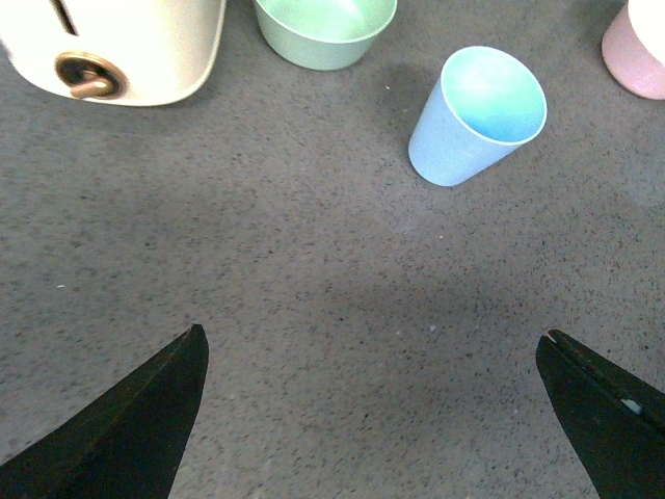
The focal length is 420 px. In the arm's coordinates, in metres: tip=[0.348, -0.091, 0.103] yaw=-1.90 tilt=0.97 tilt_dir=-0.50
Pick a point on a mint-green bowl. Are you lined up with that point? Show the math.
Mint-green bowl: at (345, 30)
Where the gripper would land if it went straight down: (271, 401)
Offset right in the image ≈ 0.038 m
Offset up in the image ≈ 0.311 m
Image right, in the arm's axes = (cos(yaw), sin(yaw)) = (cos(-1.90), sin(-1.90)) = (-0.323, -0.946)
Image up, in the arm's axes = (-sin(yaw), cos(yaw)) = (0.946, -0.323)
Move = offset right · image right + offset up · image up = 0.038 · (-0.323, -0.946) + 0.311 · (0.946, -0.323) = (0.282, -0.136) m
Goal = tip + move = (0.348, -0.091) + (0.282, -0.136) = (0.630, -0.227) m
Distance to move = √(0.282² + (-0.136)²) = 0.313 m
Lined up (within 0.02 m)? 0.313 ≥ 0.02, so no
